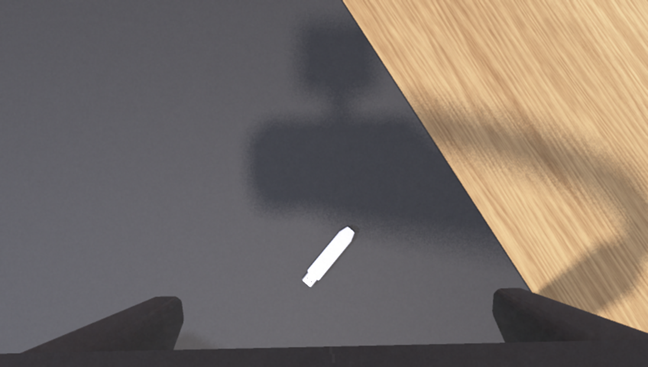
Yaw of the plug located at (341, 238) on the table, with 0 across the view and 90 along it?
50°.
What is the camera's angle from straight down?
6°.
